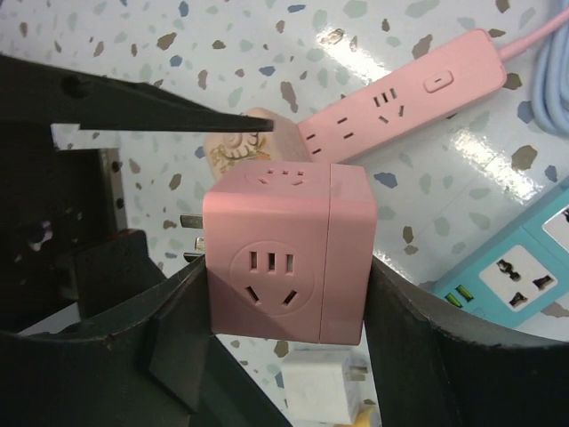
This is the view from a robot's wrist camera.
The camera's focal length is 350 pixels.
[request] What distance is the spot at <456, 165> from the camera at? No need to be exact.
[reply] It's roughly 27 cm from the lens.
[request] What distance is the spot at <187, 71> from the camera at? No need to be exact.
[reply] It's roughly 36 cm from the lens.
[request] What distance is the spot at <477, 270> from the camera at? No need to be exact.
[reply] It's roughly 24 cm from the lens.
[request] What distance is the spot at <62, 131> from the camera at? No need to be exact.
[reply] It's roughly 44 cm from the lens.
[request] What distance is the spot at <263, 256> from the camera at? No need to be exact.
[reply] It's roughly 12 cm from the lens.
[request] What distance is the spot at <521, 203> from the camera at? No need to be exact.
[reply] It's roughly 25 cm from the lens.
